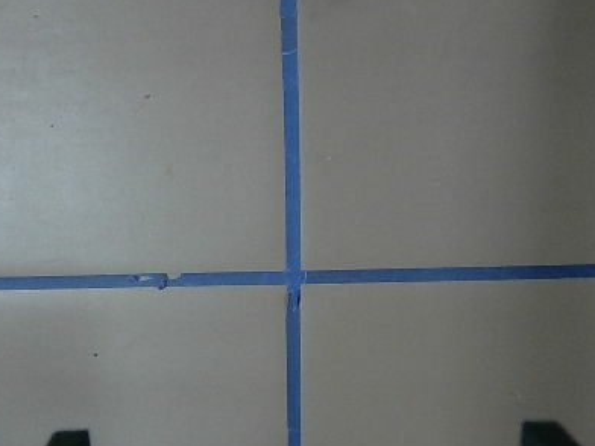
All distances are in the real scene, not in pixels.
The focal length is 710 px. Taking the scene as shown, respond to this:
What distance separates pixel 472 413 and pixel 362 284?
133 mm

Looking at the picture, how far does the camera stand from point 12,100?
453 millimetres

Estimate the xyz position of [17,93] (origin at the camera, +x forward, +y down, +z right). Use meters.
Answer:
(0.451, -0.085, -0.184)

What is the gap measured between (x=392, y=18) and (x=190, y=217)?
0.19 metres

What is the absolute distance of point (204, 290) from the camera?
0.50 metres

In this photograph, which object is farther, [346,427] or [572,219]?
[346,427]

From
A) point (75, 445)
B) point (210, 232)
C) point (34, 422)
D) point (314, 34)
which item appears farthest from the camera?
point (34, 422)

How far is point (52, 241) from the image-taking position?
0.48 m

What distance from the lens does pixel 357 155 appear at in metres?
0.47

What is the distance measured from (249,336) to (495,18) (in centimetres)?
27.1

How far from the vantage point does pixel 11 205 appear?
1.560 feet

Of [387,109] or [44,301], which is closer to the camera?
[387,109]

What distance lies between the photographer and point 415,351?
0.52m

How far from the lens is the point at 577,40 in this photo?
1.483ft

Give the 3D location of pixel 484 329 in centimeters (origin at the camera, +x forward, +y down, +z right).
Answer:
(51.6, 7.6, 13.2)

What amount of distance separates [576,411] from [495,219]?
0.541 feet

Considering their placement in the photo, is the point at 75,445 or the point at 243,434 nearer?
the point at 75,445

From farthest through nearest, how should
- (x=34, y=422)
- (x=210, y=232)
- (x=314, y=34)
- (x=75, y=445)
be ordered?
(x=34, y=422) > (x=210, y=232) > (x=314, y=34) > (x=75, y=445)

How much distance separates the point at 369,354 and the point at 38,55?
0.31 meters

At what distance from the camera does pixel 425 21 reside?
0.45m

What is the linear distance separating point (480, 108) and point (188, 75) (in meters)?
0.19

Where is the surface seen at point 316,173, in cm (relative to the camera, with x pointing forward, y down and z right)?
(47.5, -3.3, 1.3)

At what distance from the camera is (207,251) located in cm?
49.0
